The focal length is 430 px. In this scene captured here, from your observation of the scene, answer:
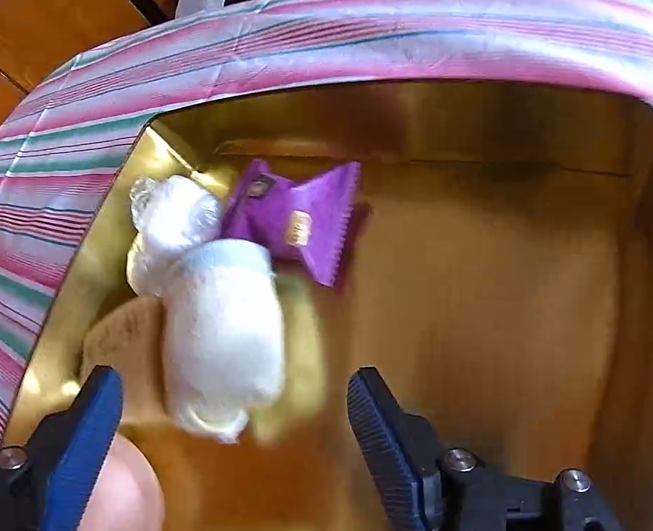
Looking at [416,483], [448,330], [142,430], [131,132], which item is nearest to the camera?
[416,483]

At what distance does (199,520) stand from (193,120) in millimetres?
224

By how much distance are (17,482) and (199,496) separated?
13.8 cm

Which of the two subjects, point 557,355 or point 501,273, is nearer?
point 557,355

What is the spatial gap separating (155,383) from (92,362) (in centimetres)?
5.7

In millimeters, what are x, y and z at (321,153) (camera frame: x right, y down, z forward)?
(-1, -62, 234)

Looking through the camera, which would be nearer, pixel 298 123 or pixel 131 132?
pixel 298 123

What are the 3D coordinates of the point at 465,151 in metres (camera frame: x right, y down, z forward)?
(0.070, -0.054, 0.198)

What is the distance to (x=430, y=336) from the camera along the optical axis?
0.175 meters

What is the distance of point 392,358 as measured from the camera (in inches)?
6.95

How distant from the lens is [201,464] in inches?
7.23

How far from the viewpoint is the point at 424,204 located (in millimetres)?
200

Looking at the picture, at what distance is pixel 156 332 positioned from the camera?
180 mm

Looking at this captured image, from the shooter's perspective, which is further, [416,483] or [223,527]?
[223,527]

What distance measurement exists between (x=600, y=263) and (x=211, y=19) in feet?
1.298

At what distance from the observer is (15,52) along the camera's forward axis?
0.610 meters

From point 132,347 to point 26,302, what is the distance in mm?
194

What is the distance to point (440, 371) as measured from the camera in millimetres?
167

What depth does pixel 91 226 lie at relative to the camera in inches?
8.50

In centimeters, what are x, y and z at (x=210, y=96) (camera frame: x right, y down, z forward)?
(-8.7, -13.3, 30.9)

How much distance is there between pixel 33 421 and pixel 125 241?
4.78 inches

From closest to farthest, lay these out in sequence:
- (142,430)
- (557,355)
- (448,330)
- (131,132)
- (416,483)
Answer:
(416,483) < (557,355) < (448,330) < (142,430) < (131,132)

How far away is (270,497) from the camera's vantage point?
0.546ft
